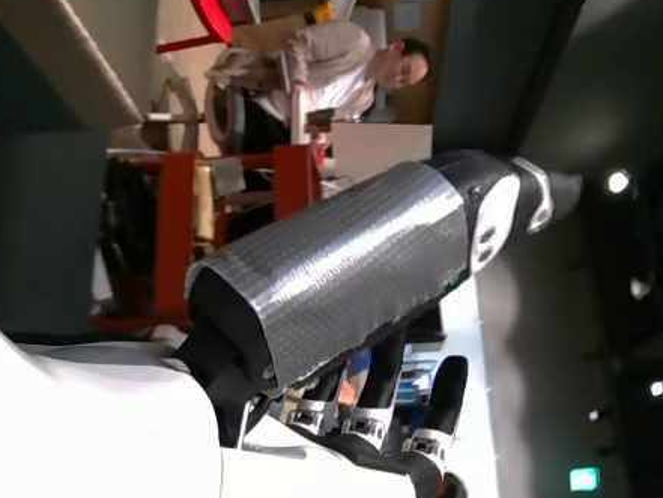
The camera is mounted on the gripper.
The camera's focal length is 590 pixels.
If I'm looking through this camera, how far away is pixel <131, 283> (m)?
1.479 m
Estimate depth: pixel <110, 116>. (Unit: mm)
268 mm
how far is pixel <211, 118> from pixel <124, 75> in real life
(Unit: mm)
2091 mm
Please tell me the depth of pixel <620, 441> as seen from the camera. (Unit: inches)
189.2 in
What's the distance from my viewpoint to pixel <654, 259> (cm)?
470.1 cm
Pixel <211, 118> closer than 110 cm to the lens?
nope
